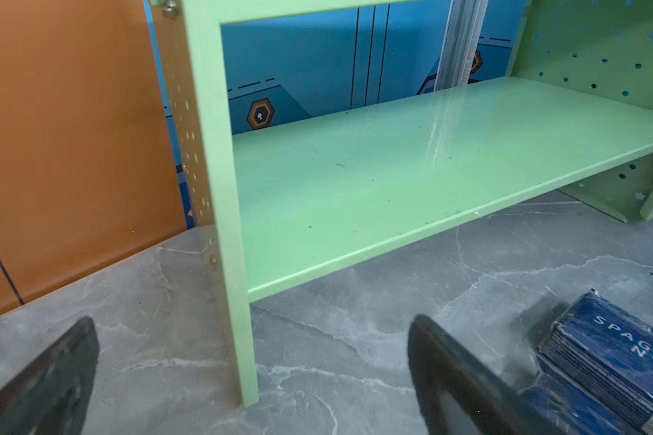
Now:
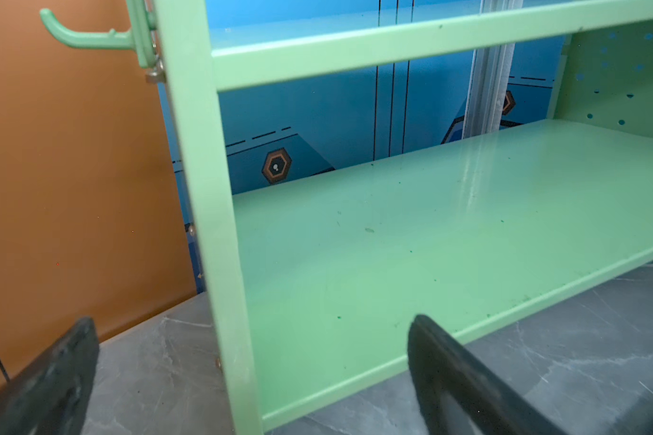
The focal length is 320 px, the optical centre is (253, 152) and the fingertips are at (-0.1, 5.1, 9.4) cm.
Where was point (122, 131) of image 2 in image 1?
[117, 77]
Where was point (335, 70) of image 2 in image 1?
[323, 11]
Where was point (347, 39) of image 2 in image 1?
out of view
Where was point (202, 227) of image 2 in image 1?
[208, 153]
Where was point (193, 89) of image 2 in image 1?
[202, 21]
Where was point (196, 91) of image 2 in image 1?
[204, 25]
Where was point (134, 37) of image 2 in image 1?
out of view
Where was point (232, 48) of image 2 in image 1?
out of view
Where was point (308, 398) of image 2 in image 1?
[283, 278]
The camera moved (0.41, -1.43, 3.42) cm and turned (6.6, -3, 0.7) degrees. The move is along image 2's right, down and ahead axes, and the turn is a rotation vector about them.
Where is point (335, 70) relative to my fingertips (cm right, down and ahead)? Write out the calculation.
In image 1: (323, 11)
Lens distortion: small, but non-square pixels can throw off triangulation
Estimated depth ≈ 10.0 cm
Right of the camera ≈ 2.6 cm
Down from the camera ≈ -2.4 cm
Offset = (right, down, depth) - fingertips = (2.6, -2.4, 10.0) - (-0.1, 5.1, 9.4) = (2.7, -7.5, 0.6) cm
Would closing now pinch that exact spot? no
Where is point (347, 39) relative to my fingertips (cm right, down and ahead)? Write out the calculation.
In image 1: out of view, so can't triangulate
Estimated depth ≈ 9.8 cm
Right of the camera ≈ 2.9 cm
Down from the camera ≈ -3.2 cm
Offset = (right, down, depth) - fingertips = (2.9, -3.2, 9.8) - (-0.1, 5.1, 9.4) = (3.0, -8.3, 0.4) cm
Would closing now pinch that exact spot? no
